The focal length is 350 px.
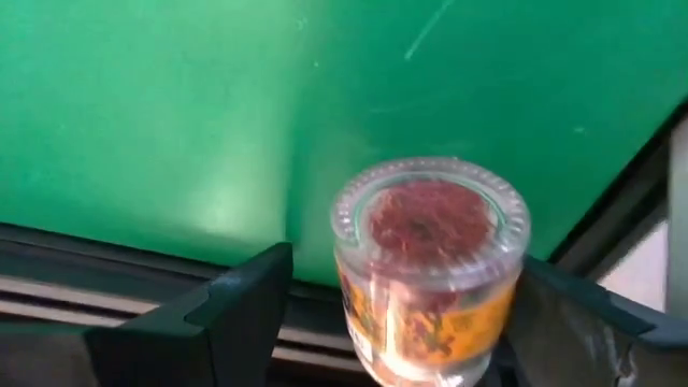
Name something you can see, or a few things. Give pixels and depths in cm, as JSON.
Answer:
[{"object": "spice jar", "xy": [431, 258], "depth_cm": 6.9}]

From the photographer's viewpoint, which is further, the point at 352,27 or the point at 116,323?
the point at 116,323

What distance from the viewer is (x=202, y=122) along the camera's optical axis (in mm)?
92

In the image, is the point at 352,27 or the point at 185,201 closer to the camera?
the point at 352,27

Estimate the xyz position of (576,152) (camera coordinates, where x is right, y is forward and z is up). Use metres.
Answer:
(0.060, 0.090, 0.012)

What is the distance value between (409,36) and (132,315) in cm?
11.6

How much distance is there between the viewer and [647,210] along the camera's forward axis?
98mm

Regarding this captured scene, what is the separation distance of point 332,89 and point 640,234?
0.099 m

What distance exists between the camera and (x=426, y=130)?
0.089 m

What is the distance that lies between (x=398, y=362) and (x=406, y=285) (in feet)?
0.077

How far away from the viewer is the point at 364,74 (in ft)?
0.267

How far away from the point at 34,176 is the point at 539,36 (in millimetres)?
143

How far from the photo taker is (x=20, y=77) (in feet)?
0.284

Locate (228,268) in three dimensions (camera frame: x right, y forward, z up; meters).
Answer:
(-0.042, 0.123, -0.025)

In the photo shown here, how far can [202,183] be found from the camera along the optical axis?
0.104 metres

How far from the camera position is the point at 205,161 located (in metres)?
0.099

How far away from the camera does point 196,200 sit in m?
0.108
